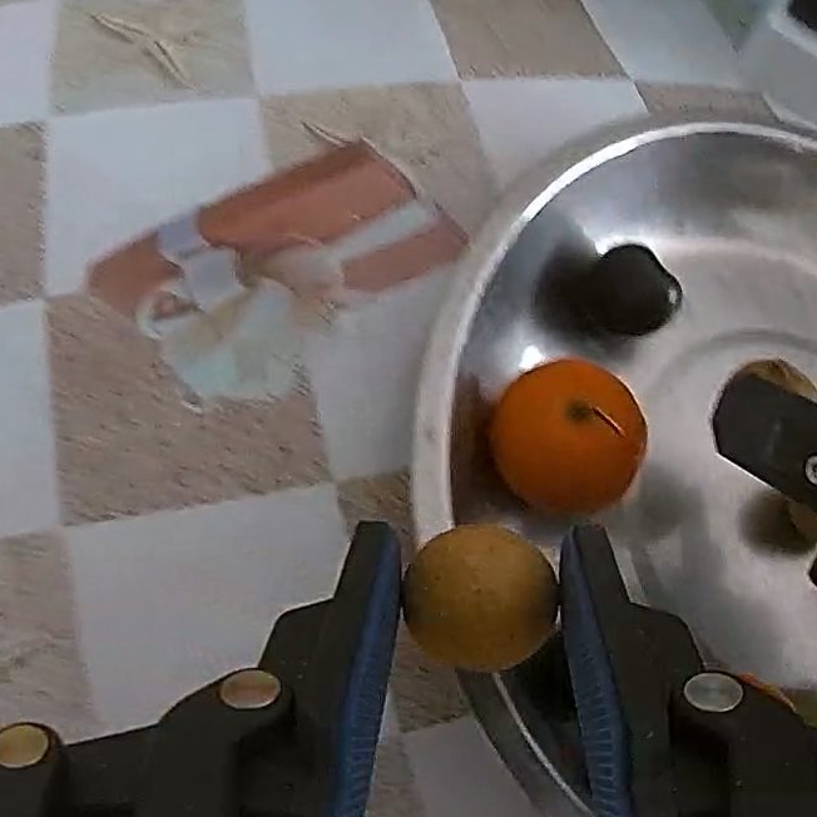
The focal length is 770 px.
Input: If the camera wanted to lean toward the orange near <565, 435>, which way would it lean, right or left?
Output: Right.
Input: To keep the orange near <565, 435> in view, which half of the photo should you cover, the right or left?
Output: Left.
